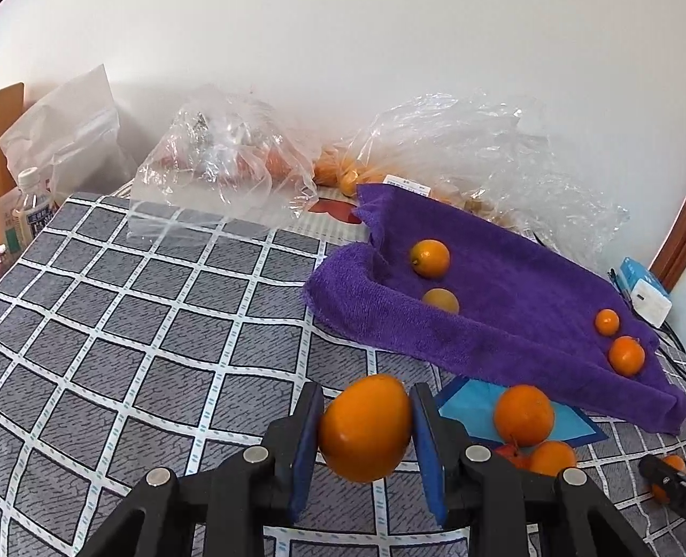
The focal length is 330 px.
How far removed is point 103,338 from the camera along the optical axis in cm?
15.0

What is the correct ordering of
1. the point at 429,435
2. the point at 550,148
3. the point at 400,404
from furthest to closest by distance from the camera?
the point at 550,148
the point at 400,404
the point at 429,435

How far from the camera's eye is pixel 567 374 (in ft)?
0.591

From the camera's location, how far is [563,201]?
1.286 feet

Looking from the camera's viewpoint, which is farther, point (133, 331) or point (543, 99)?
point (543, 99)

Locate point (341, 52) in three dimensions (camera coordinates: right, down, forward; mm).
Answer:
(-7, -318, 382)

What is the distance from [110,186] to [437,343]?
0.482 m

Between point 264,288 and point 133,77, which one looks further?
point 133,77

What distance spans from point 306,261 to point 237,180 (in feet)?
0.362

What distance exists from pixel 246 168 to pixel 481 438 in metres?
0.291

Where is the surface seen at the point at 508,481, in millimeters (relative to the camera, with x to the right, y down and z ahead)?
(38, 46, 58)

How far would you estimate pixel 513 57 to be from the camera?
0.355 metres

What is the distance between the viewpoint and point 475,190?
414 mm

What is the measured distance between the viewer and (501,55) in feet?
1.171

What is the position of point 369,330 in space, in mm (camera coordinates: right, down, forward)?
(16, 31, 197)

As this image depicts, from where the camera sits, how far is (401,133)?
1.295 ft

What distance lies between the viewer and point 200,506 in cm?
6.0

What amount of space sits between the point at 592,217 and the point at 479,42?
12.07 inches

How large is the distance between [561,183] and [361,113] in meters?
0.304

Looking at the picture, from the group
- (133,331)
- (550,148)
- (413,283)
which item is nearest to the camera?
(133,331)

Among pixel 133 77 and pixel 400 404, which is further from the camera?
pixel 133 77

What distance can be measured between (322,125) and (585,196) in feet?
1.293

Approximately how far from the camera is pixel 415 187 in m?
0.378
